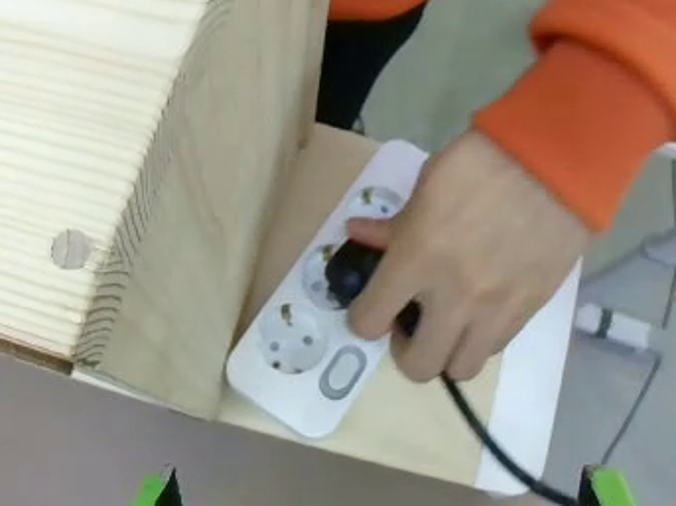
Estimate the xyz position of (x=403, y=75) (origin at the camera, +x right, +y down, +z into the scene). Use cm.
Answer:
(14.2, -39.6, 155.6)

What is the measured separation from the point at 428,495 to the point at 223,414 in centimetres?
14.8

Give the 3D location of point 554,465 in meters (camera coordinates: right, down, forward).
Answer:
(0.432, 0.424, 1.339)

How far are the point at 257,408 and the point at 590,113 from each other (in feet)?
0.80

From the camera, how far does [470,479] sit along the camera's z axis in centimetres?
40.2

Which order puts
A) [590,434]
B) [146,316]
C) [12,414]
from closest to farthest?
[146,316] → [12,414] → [590,434]

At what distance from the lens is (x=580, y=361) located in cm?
140.2

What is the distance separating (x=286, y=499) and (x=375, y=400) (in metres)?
0.09

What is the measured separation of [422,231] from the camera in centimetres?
28.5

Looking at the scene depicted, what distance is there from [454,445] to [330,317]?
109 mm

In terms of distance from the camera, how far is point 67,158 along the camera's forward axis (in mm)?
135

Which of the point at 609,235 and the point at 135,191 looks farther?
the point at 609,235

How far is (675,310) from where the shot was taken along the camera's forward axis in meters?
1.45

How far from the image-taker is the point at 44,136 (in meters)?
0.14

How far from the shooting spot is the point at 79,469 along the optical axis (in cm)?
42.8

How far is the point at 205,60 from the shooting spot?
15.7 cm

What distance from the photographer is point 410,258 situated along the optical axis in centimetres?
28.7

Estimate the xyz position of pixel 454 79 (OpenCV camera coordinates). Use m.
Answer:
(0.258, -0.392, 1.563)

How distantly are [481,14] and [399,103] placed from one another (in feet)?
1.09

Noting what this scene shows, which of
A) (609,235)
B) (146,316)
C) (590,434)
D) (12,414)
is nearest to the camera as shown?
(146,316)

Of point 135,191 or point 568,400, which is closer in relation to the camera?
point 135,191

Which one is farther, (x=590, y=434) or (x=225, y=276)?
(x=590, y=434)

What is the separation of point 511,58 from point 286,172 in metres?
1.33
